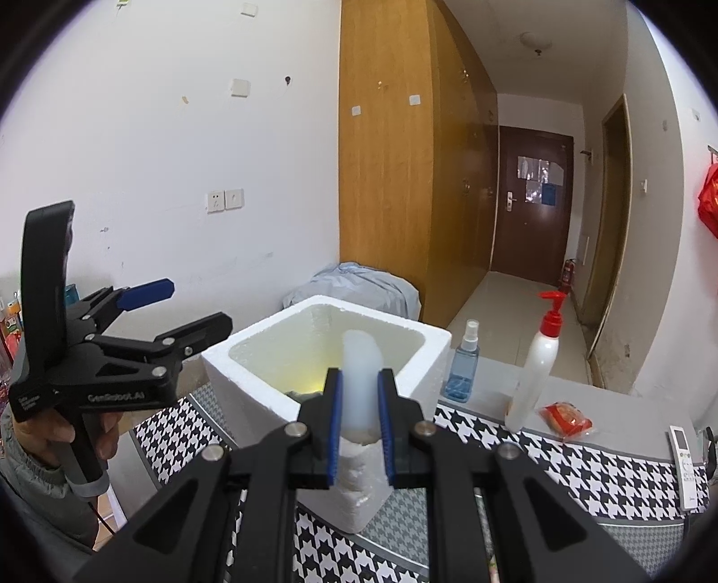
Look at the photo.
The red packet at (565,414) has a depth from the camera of 29.7 cm.
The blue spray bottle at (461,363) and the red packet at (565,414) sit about 19.0 cm from each other.
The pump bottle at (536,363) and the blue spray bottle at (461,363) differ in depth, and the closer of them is the pump bottle.
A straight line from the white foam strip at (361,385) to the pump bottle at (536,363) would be 26.5 cm long.
